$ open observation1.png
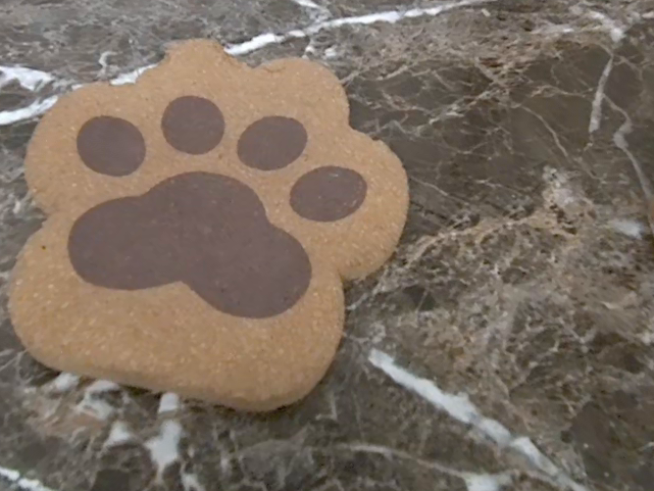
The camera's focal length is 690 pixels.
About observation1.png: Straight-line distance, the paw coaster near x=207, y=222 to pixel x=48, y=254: 4.4 cm.
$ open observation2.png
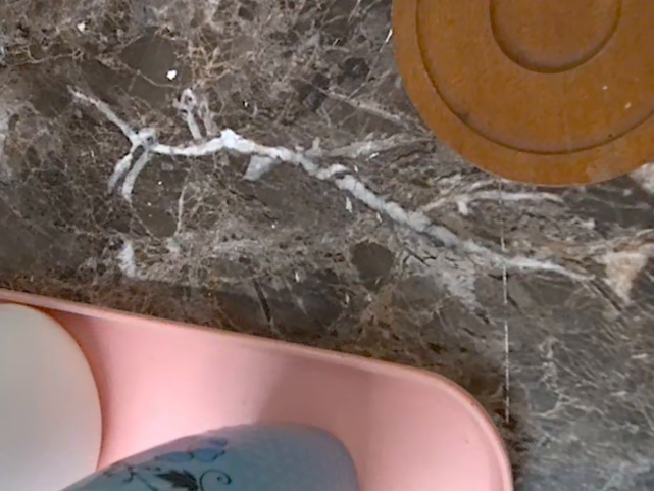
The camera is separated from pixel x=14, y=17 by 31.7 cm.
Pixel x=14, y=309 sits 29.9 cm from the camera.
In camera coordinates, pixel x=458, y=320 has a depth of 24.2 cm.
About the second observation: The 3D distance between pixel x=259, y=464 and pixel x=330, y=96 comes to 12.3 cm.
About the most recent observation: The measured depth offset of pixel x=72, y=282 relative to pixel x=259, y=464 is 11.0 cm.
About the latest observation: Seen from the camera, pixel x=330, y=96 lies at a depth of 25.4 cm.
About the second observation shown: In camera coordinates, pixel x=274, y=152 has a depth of 26.5 cm.
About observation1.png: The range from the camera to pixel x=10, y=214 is 20.5 cm.
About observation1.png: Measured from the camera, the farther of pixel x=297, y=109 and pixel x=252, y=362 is pixel x=297, y=109.
